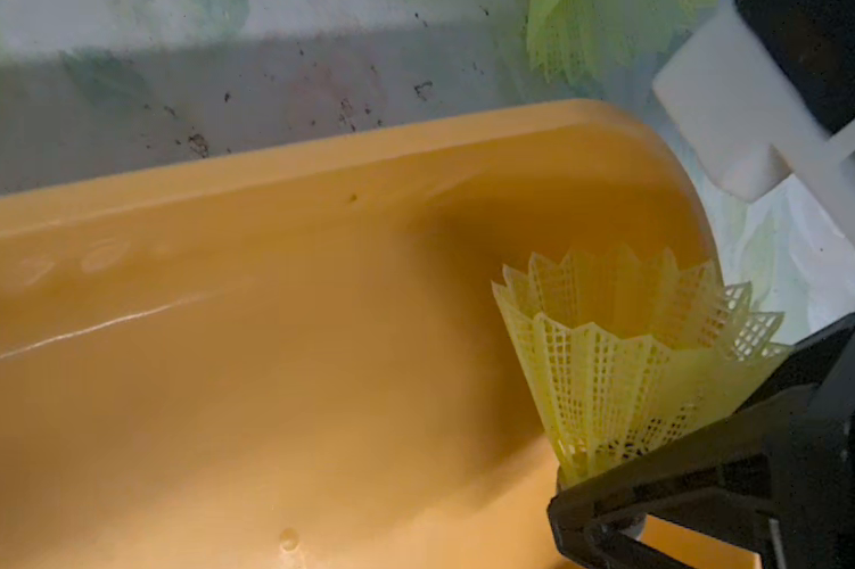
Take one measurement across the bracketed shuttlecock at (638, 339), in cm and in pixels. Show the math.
Real span: about 6.1 cm
Endpoints: (526, 379), (751, 300)
Span in pixels = sqrt((751 - 526)^2 + (379 - 300)^2) = 238 px
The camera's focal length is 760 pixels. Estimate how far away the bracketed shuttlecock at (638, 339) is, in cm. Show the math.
Depth = focal length * real span / span in pixels = 760 * 6.1 / 238 = 19.5 cm
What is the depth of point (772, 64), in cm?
13.1
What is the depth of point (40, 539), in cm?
17.0
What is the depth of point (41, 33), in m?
0.17
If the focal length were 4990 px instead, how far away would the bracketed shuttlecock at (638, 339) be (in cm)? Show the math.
Depth = focal length * real span / span in pixels = 4990 * 6.1 / 238 = 127.9 cm
